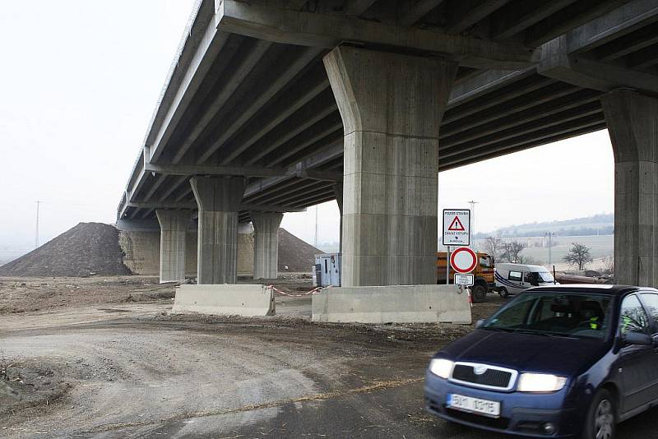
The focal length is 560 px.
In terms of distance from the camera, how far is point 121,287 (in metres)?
41.7

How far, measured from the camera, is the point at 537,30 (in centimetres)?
1647

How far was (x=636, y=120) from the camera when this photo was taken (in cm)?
2033

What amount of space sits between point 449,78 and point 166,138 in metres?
18.3

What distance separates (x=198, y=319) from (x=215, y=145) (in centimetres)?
1659

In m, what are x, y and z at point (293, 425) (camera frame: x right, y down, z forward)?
(-0.36, 2.09, 5.65)

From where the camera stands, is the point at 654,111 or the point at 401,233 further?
the point at 654,111

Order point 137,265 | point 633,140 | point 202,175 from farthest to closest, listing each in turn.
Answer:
1. point 137,265
2. point 202,175
3. point 633,140

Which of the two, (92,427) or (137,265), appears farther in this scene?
(137,265)

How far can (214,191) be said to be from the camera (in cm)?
3978

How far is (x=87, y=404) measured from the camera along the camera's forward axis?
6.88 m

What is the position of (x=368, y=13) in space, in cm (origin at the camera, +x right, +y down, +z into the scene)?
(106, -550, 1490)

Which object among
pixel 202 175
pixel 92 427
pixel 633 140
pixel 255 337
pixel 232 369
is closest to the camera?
pixel 92 427

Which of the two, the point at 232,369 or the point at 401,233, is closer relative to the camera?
the point at 232,369

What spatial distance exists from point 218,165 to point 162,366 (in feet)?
92.5

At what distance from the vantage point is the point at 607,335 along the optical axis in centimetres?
521

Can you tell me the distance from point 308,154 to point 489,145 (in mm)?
10647

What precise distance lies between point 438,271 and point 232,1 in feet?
54.0

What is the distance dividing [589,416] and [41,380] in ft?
23.7

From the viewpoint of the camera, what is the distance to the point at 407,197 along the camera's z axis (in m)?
15.3

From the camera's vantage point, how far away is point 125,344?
1152cm

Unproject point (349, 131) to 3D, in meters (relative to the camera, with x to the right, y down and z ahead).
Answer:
(0.57, -2.36, 15.06)

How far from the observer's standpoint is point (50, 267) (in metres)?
70.9
